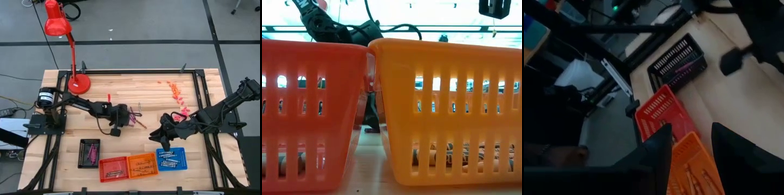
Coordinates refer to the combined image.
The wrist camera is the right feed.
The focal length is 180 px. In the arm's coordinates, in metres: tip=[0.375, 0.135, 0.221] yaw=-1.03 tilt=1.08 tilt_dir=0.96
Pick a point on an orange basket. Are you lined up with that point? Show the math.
Orange basket: at (694, 168)
Going straight down, the gripper lands at: (776, 178)
Error right in the image ≈ -0.137 m
Error up in the image ≈ 0.031 m
Image right, in the arm's axes = (cos(yaw), sin(yaw)) = (cos(-1.03), sin(-1.03)) = (0.515, -0.857)
Image up, in the arm's axes = (-sin(yaw), cos(yaw)) = (0.857, 0.515)
Move = error right × image right + error up × image up = -0.137 × (0.515, -0.857) + 0.031 × (0.857, 0.515) = (-0.044, 0.133) m
Target = tip + move = (0.375, 0.135) + (-0.044, 0.133) = (0.331, 0.268) m
Length of the move = √((-0.044)² + 0.133²) = 0.140 m
Lined up (within 0.02 m)? 0.140 ≥ 0.02, so no
